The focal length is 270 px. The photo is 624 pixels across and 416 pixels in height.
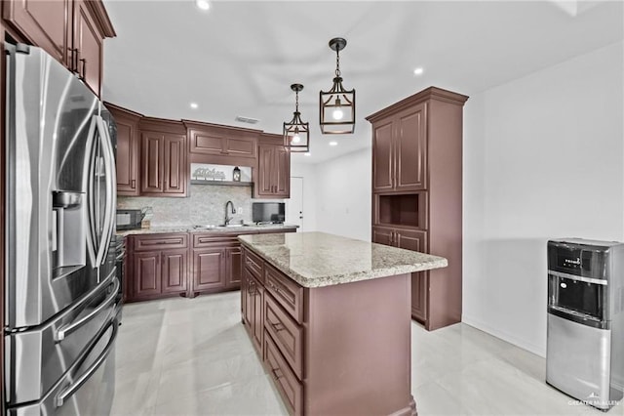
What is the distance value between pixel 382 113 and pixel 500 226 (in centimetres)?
185

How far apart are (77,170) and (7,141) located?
240mm

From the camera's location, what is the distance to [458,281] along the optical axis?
311 centimetres

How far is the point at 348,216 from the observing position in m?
6.47

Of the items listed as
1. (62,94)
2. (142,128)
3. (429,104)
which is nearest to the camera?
(62,94)

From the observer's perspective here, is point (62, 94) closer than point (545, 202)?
Yes

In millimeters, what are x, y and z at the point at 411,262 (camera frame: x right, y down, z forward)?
(571, 309, 1569)

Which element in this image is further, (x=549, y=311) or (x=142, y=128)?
(x=142, y=128)

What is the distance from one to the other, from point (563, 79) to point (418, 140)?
123 cm

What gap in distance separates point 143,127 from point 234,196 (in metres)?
1.66

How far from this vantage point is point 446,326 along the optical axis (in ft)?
9.87

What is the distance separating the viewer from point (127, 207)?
403cm

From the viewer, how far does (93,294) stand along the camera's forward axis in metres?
1.34

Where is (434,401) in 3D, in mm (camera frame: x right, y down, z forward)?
(818, 1294, 1835)

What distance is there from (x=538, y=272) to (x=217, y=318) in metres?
3.28

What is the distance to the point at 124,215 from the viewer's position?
3672 millimetres

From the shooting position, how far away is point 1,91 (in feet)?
3.11

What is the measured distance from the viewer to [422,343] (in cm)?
264

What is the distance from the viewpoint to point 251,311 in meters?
2.49

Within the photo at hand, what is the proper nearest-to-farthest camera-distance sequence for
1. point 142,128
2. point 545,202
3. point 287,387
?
point 287,387 < point 545,202 < point 142,128

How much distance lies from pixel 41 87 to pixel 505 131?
135 inches

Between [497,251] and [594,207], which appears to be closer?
[594,207]

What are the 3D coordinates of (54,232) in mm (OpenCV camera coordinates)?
(-992, 96, 1056)
